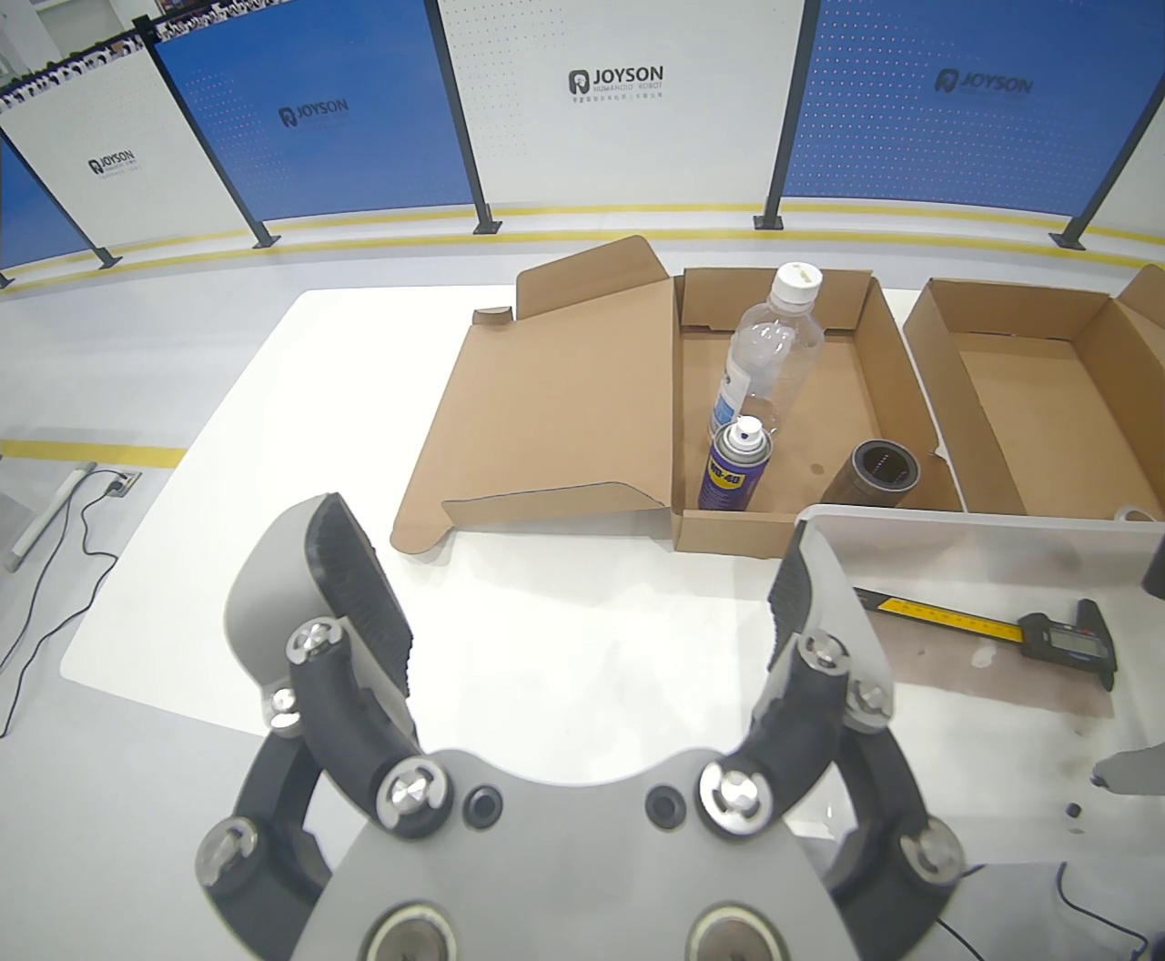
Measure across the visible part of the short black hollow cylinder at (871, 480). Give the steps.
Actual span: about 4.9 cm
Edges: (845, 462), (901, 501)
Apparent span = sqrt((901 - 845)^2 + (501 - 462)^2) = 68 px
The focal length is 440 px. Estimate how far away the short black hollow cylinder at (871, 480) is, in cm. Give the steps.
Depth = focal length * actual span / apparent span = 440 * 4.9 / 68 = 31.7 cm
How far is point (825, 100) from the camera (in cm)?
168.3
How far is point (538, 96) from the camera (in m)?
1.849
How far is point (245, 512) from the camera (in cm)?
46.5
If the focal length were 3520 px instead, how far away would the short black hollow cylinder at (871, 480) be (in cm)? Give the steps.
Depth = focal length * actual span / apparent span = 3520 * 4.9 / 68 = 253.6 cm
